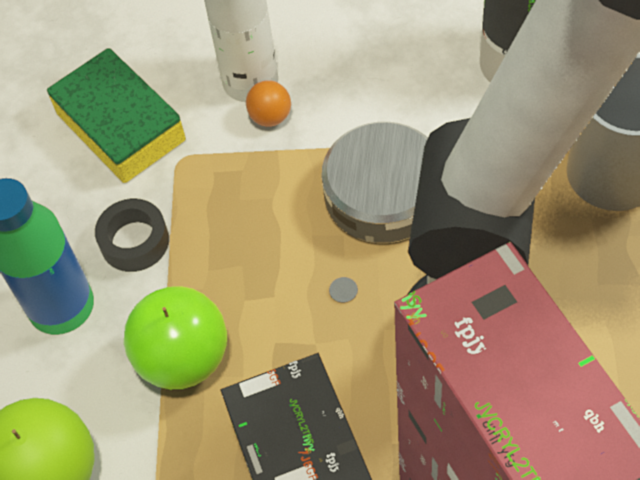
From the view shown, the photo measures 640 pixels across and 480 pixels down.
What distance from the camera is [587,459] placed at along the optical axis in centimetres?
44.4

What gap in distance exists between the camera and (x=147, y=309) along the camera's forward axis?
2.466 feet

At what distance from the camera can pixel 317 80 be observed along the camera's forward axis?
2.993 feet

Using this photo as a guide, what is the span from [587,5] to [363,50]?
0.464 meters

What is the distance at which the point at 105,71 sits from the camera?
89.1cm

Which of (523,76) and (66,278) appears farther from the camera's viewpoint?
(66,278)

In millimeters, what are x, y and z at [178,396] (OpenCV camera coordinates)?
(-93, 103, 784)

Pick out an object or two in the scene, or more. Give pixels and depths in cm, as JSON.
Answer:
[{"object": "coin", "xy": [343, 290], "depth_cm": 81.4}, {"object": "mug", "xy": [610, 149], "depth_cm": 77.6}]

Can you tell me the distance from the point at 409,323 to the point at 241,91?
1.480 feet

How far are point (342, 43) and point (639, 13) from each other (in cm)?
49.7

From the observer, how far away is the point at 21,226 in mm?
718

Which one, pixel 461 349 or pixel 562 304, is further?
pixel 562 304

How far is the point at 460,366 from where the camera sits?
46.7 cm

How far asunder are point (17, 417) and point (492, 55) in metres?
0.422

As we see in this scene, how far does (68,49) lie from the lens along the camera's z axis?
3.100 ft

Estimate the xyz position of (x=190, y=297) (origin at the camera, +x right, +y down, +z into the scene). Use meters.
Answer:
(-0.082, 0.037, 0.757)

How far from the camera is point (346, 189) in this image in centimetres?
81.6

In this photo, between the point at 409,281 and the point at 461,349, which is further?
the point at 409,281
